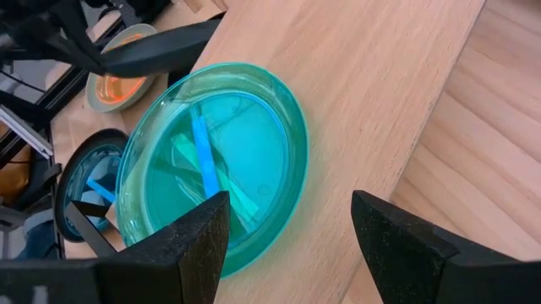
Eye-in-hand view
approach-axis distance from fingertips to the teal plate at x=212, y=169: 88 mm.
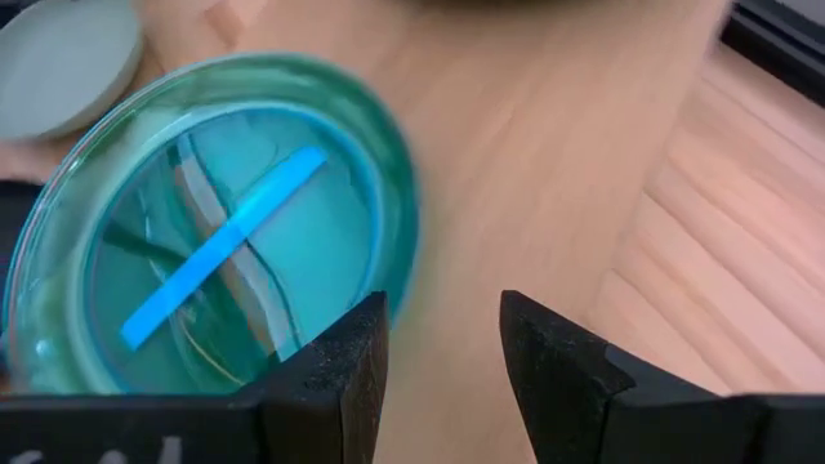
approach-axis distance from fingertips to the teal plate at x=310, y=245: 52 mm.
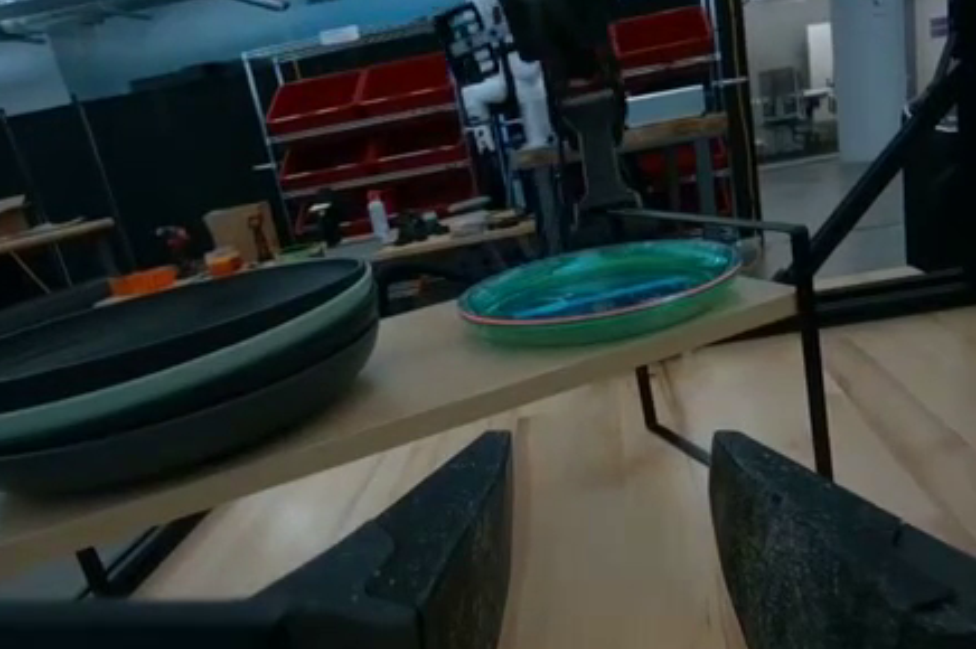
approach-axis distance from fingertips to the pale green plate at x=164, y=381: 137 mm.
